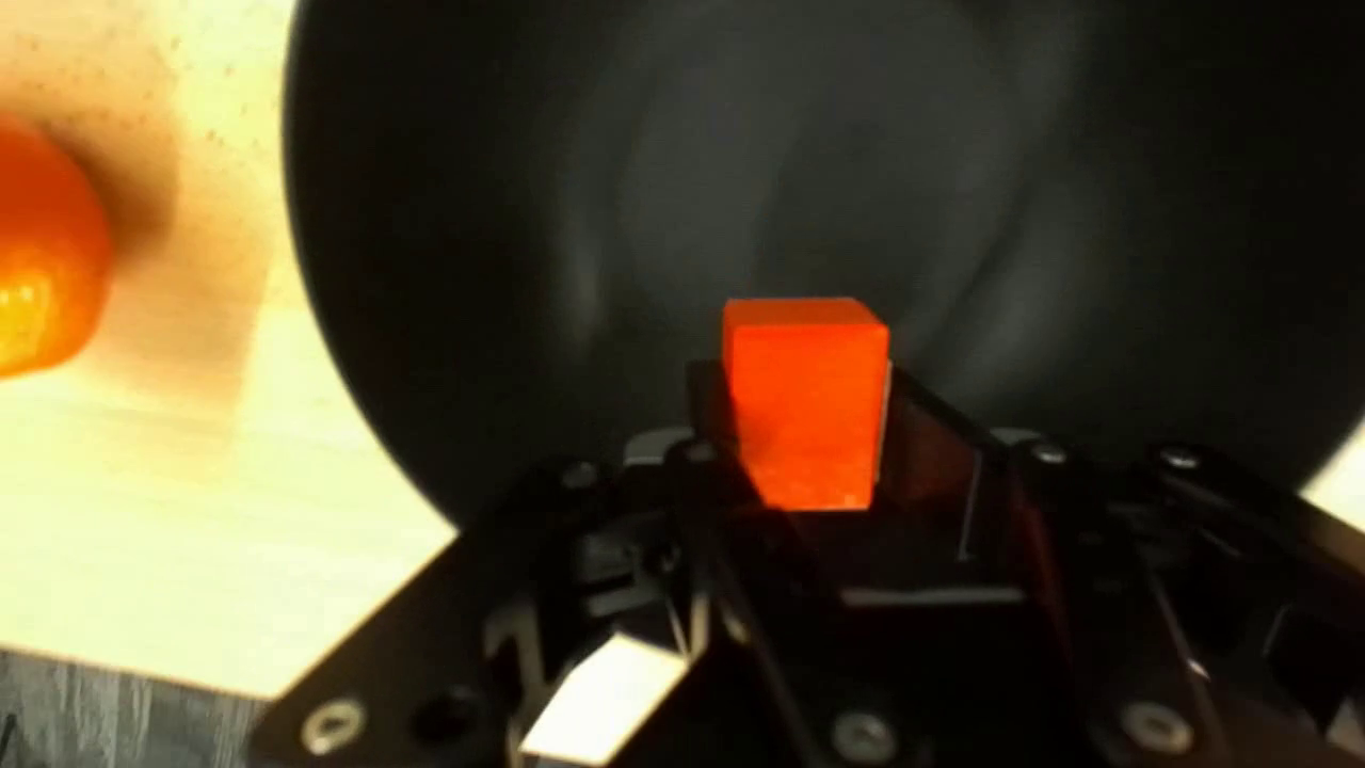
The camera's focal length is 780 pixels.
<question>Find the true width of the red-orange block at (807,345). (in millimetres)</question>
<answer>28 mm</answer>
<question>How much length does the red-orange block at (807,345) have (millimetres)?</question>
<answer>41 mm</answer>
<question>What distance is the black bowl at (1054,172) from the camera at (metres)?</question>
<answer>0.168 m</answer>
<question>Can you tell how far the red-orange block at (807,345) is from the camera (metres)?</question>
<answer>0.142 m</answer>
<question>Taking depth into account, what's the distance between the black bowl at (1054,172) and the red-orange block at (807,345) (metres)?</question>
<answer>0.074 m</answer>
